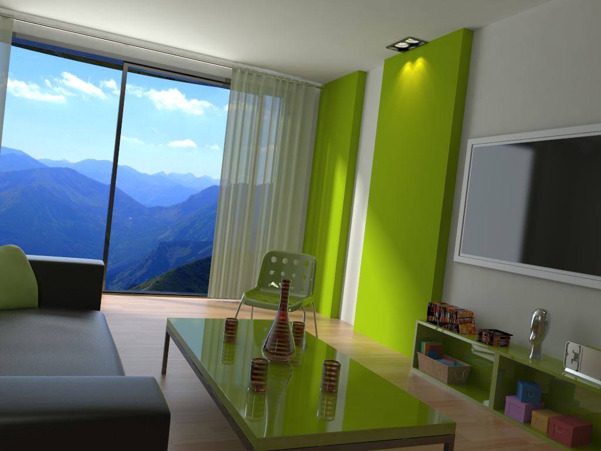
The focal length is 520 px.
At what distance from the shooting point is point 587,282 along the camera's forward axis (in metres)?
2.95

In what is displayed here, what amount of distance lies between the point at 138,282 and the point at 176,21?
8.00 m

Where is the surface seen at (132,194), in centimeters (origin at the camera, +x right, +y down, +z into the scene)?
(-369, -69, 1141)

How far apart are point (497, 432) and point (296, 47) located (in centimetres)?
370

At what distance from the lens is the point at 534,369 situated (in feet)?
10.5

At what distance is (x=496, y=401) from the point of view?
3169mm

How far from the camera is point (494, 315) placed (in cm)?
359

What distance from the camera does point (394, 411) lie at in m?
2.03

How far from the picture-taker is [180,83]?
38.0 feet

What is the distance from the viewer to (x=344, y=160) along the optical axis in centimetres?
557

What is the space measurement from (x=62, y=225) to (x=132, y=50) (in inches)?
260

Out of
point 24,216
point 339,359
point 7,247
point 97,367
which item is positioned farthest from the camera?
point 24,216

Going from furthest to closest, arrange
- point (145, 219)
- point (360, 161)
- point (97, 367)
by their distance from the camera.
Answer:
point (145, 219), point (360, 161), point (97, 367)

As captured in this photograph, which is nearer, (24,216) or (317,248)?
(317,248)

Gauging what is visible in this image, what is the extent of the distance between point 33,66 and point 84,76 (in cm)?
95

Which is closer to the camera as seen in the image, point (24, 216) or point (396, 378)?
point (396, 378)

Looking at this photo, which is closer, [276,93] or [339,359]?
[339,359]

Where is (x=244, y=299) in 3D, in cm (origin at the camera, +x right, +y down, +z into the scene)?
(-41, 54, 377)

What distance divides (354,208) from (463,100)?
5.81 ft

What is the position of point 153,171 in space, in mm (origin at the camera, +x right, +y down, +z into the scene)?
(-3257, -1190, 11529)

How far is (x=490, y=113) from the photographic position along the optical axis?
3.81 m

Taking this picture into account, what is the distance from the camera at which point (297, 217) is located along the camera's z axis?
20.1 ft

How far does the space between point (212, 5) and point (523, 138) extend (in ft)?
8.44
